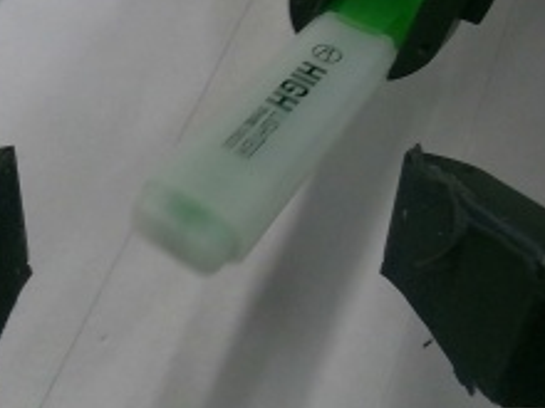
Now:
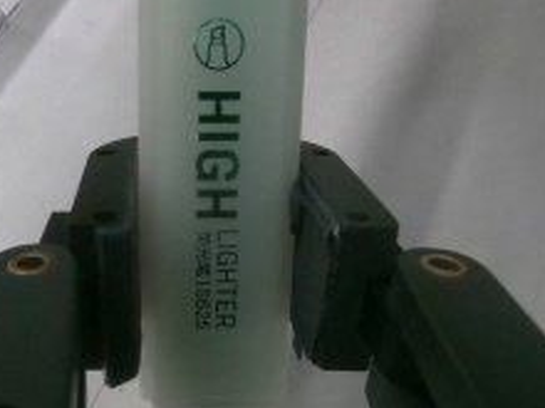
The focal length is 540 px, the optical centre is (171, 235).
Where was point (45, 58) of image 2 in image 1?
[10, 16]
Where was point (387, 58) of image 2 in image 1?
hidden
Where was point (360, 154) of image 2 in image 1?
hidden
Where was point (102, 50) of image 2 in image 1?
[66, 10]
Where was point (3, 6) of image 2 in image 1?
out of view
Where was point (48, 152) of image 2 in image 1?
[20, 107]
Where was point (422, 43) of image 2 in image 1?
hidden
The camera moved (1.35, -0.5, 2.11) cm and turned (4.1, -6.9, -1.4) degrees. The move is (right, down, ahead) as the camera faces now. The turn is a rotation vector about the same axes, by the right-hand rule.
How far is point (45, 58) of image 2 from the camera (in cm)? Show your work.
Match in image 1: (10, 16)
Lens distortion: small
Without the rotation = (10, 16) rotated by (-4.1, 6.9, 1.4) degrees = (86, 62)
Parallax in x = 86 - 45 = 41 px
Pixels from centre = 86 - 171 = -85 px
Depth = (focal length × move right - pixels from centre × move ahead) / parallax = (540 × 1.35 - (-85) × 2.11) / 41 = (729 - (-179.35)) / 41 = 908.35 / 41 = 22.2 cm
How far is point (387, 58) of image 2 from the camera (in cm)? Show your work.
Match in image 1: hidden, so can't triangulate
Depth ≈ 17.9 cm
